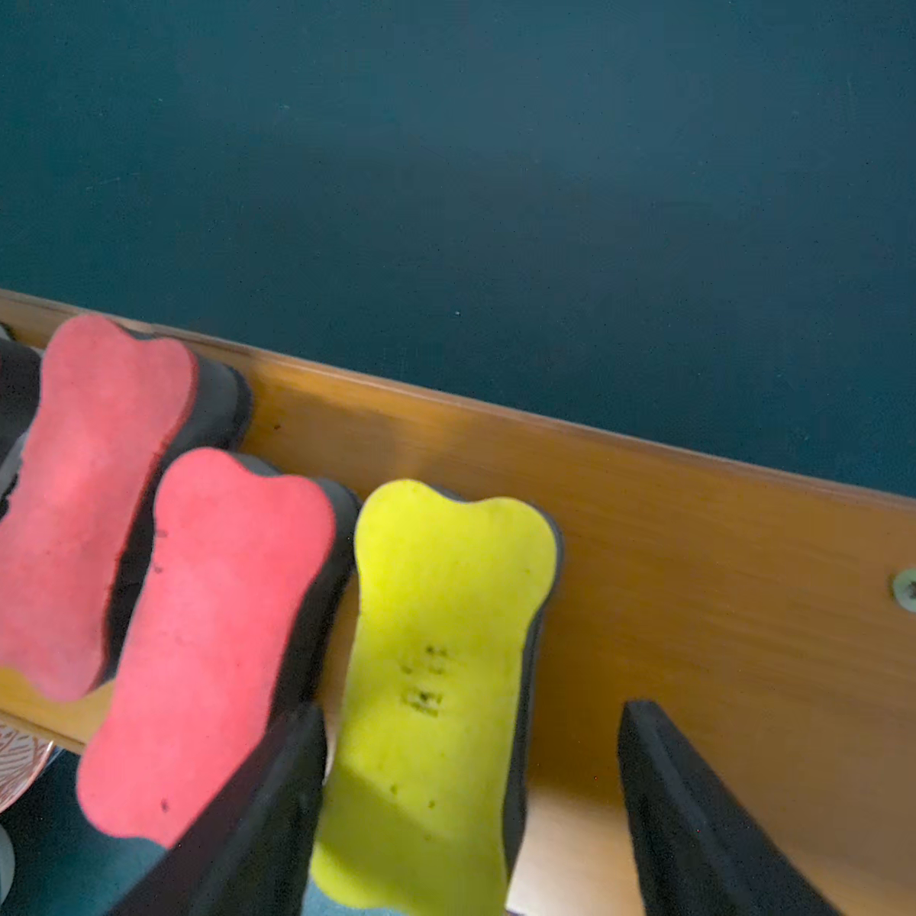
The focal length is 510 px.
By how much, and which way, is the metal screw off to the side of the gripper in centimetres?
right 8.7

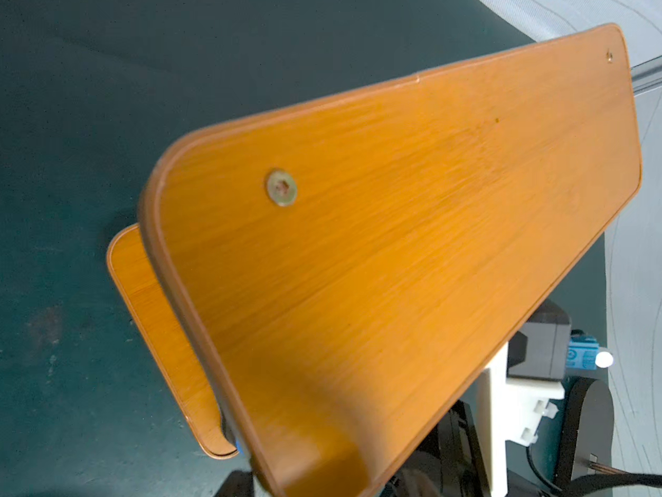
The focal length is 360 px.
By how much, and which way, is the metal screw near (282, 189) off to the side of the gripper in centimetres?
left 1.0

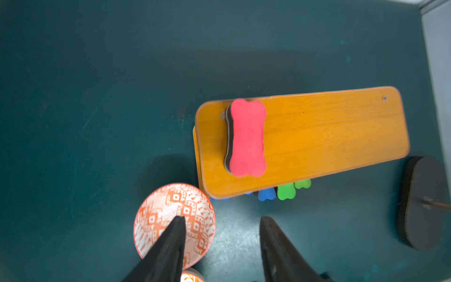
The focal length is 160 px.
By how much, and which way, is the red eraser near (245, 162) off to the side of the gripper in centimetres?
right 2.1

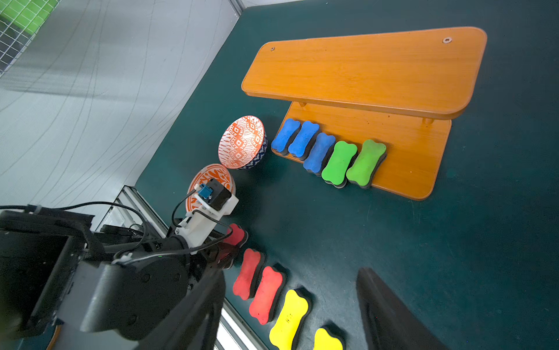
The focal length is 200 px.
By how much, and which way, is the green eraser near (360, 174) off to the side of the gripper in centimetres?
right 11.6

